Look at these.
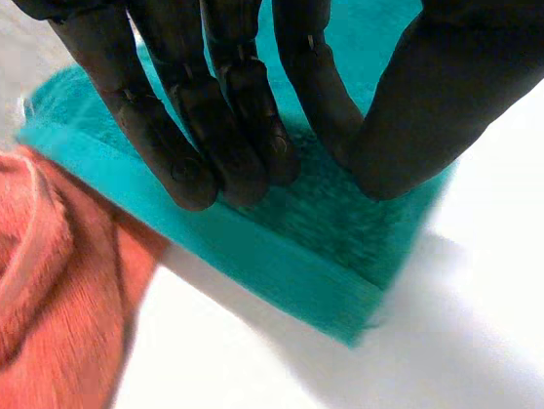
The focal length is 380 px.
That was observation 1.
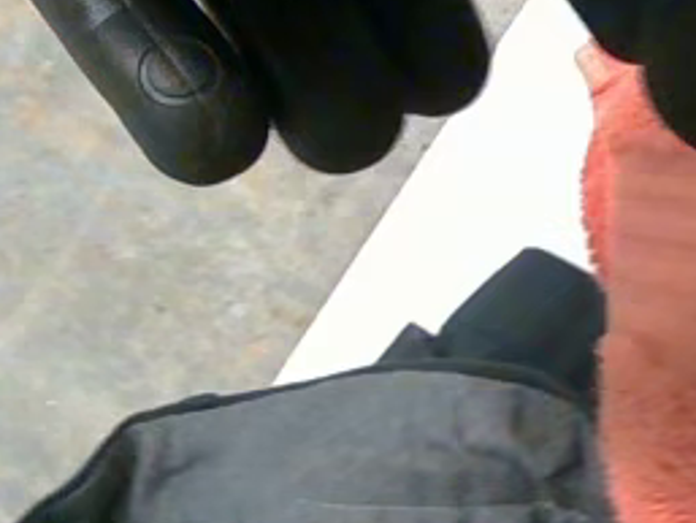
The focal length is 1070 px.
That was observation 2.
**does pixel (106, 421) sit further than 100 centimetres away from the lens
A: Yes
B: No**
B

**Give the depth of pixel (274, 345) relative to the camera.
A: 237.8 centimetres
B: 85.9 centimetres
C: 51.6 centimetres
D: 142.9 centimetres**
C

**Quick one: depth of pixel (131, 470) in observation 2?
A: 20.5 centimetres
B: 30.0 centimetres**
B

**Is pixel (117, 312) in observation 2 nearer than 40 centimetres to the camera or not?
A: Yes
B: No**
B

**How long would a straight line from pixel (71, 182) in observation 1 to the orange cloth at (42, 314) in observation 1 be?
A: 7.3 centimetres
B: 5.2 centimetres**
A

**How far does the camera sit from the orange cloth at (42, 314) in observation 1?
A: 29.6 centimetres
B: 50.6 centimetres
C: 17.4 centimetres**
C

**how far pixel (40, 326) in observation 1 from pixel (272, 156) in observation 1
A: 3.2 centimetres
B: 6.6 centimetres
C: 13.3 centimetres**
C

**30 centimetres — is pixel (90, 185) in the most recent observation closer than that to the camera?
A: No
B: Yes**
A

